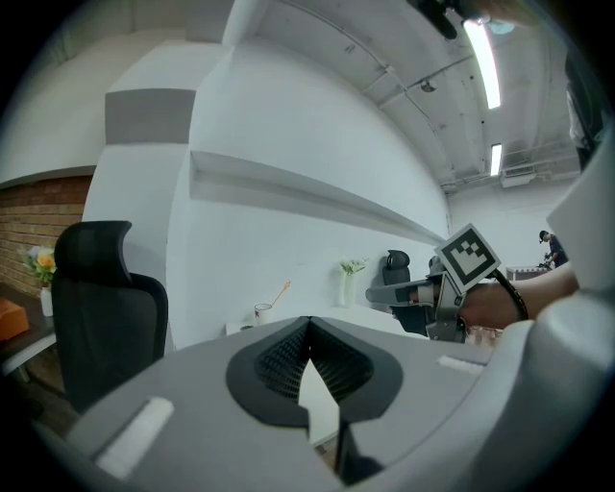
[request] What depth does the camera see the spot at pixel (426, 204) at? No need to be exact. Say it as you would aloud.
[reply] one thousand eight hundred eighteen millimetres
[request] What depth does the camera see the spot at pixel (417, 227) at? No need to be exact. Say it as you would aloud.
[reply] one thousand six hundred one millimetres
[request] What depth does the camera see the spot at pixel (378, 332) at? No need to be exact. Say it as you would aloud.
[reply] seventy-eight millimetres
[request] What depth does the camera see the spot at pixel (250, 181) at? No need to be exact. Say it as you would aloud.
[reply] six hundred eighty-five millimetres
